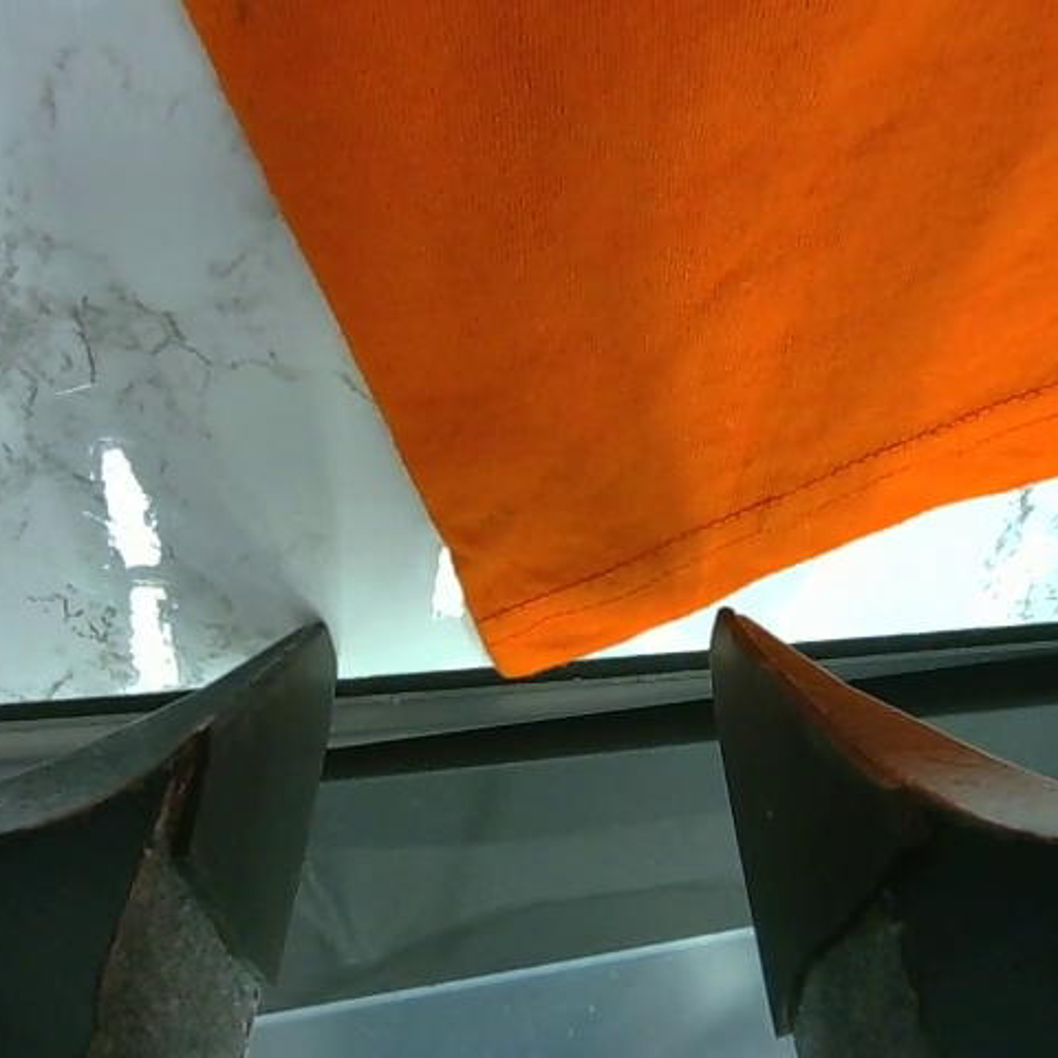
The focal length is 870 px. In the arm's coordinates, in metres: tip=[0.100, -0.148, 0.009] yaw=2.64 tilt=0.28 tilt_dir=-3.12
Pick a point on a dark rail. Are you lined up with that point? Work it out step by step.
Dark rail: at (691, 684)
Going straight down, the gripper lands at: (507, 613)
Offset right in the picture: about 0.042 m
Offset up in the picture: about -0.040 m
Picture right, in the arm's axes = (cos(yaw), sin(yaw)) = (cos(2.64), sin(2.64)) = (-0.877, 0.481)
Picture up, in the arm's axes = (-sin(yaw), cos(yaw)) = (-0.481, -0.877)
Move = offset right * picture right + offset up * picture up = 0.042 * (-0.877, 0.481) + (-0.040) * (-0.481, -0.877) = (-0.018, 0.055) m
New position = tip + move = (0.100, -0.148) + (-0.018, 0.055) = (0.082, -0.093) m
Length of the move = sqrt((-0.018)^2 + 0.055^2) = 0.058 m
Lined up (within 0.02 m)? 0.058 >= 0.02, so no
